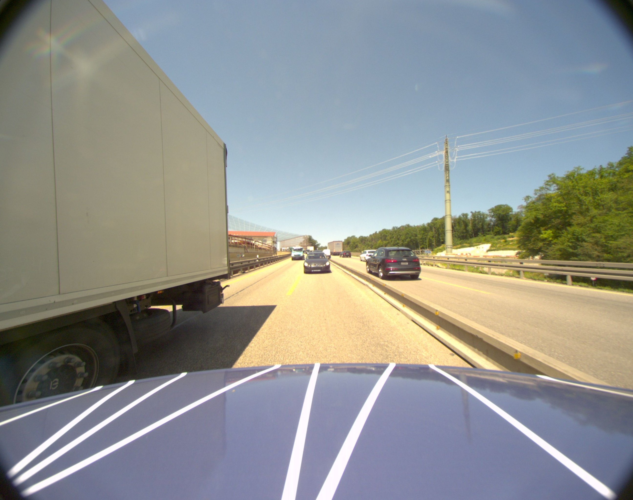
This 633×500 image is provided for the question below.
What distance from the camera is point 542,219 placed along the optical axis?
5689 cm

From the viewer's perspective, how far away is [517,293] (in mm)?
7683

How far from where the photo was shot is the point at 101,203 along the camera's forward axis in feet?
6.85

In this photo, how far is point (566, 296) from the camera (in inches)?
277

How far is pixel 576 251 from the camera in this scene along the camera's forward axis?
37895mm

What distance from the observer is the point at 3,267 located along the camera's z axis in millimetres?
1425

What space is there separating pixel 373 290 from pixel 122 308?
23.0ft

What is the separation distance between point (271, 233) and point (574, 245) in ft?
240

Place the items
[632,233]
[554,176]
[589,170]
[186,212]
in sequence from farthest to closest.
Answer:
1. [554,176]
2. [589,170]
3. [632,233]
4. [186,212]

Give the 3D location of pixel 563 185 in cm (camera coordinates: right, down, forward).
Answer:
(4870, -1314, 4400)

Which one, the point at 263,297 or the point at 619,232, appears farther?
the point at 619,232

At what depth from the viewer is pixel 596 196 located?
4068 centimetres

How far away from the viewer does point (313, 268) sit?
14539 mm

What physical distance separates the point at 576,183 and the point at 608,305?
57524mm

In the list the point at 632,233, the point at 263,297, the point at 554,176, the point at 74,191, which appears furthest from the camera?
the point at 554,176

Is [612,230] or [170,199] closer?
[170,199]

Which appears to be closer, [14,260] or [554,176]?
[14,260]

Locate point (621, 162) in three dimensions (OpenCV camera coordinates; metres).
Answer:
(62.04, -18.40, 45.36)

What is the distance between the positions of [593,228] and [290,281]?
174 ft

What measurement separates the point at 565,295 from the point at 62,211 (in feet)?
38.4

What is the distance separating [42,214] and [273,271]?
17.2m

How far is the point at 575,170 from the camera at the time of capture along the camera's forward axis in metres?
46.1

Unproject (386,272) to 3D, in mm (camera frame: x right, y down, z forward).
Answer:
(3183, 934, 10343)
